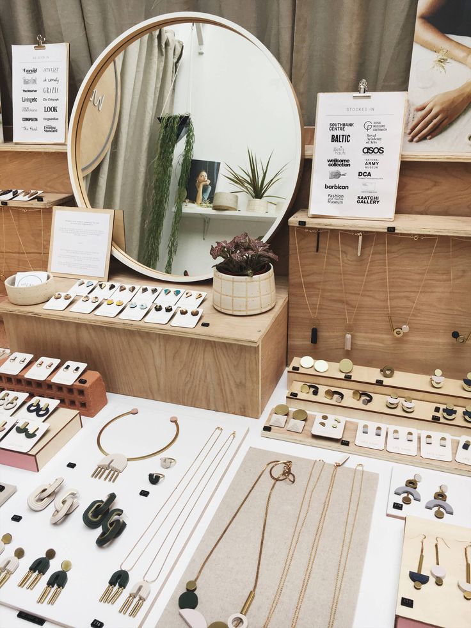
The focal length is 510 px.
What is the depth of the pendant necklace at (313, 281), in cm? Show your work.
Edges: (318, 230), (311, 344)
Actual size ~ 38.3 cm
Apparent size = sqrt((318 - 311)**2 + (344 - 230)**2) = 114 px
Depth = focal length * actual size / apparent size = 510 * 38.3 / 114 = 171.3 cm
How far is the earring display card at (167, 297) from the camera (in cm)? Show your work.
Edges: (154, 303), (185, 290)
Actual size ~ 11.2 cm
Apparent size = sqrt((185 - 154)**2 + (303 - 290)**2) = 34 px
Depth = focal length * actual size / apparent size = 510 * 11.2 / 34 = 168.0 cm
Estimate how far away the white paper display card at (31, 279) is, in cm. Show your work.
Edges: (14, 280), (48, 277)
Actual size ~ 11.6 cm
Apparent size = sqrt((48 - 14)**2 + (280 - 277)**2) = 34 px
Depth = focal length * actual size / apparent size = 510 * 11.6 / 34 = 174.0 cm
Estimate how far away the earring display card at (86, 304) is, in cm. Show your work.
Edges: (70, 310), (102, 300)
Actual size ~ 11.2 cm
Apparent size = sqrt((102 - 70)**2 + (310 - 300)**2) = 34 px
Depth = focal length * actual size / apparent size = 510 * 11.2 / 34 = 168.0 cm
